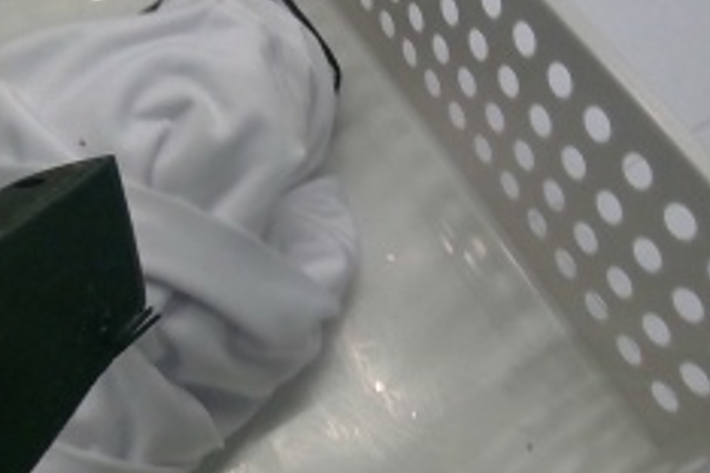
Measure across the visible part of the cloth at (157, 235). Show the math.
True size ~ 10.8 cm
Edge pixels: (76, 27), (234, 430)
Apparent size = sqrt((234 - 76)**2 + (430 - 27)**2) = 433 px
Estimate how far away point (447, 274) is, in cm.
21.1
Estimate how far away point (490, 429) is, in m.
0.190
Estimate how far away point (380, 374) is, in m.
0.195
